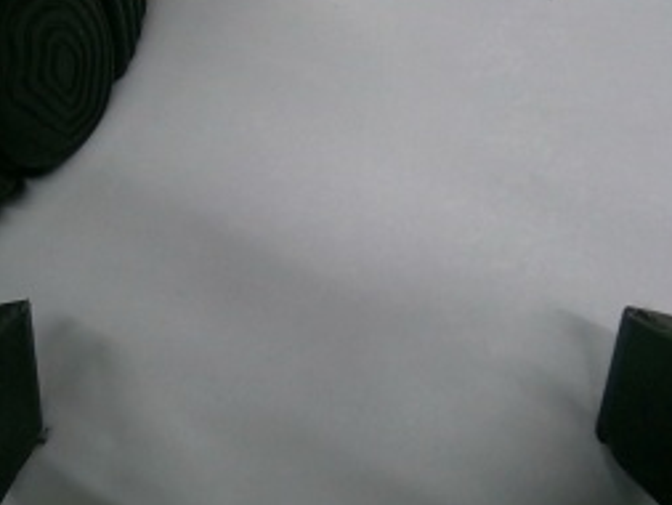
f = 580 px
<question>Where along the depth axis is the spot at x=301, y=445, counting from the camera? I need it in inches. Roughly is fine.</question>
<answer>4 in</answer>
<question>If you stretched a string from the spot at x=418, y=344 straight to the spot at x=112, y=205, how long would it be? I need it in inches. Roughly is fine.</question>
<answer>3 in</answer>
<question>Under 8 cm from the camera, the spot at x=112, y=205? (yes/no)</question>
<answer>no</answer>
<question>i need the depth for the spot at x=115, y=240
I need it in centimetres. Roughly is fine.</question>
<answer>12 cm</answer>
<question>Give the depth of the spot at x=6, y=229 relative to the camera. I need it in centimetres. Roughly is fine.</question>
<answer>12 cm</answer>
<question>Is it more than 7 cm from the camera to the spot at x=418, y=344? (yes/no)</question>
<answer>yes</answer>
